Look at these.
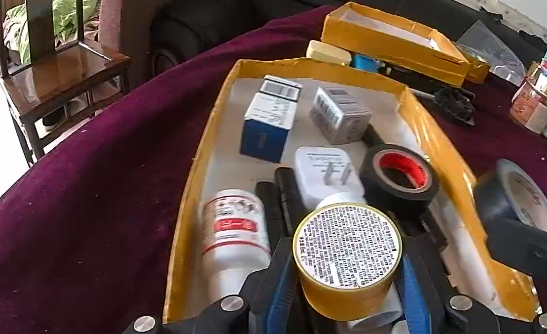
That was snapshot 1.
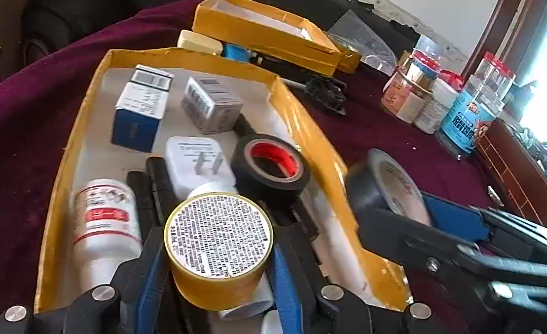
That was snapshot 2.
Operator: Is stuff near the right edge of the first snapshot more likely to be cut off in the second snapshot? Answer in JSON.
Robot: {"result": "no"}
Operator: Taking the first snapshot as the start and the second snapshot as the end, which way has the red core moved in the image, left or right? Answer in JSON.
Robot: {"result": "left"}
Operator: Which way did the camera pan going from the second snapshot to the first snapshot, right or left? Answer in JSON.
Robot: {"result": "left"}
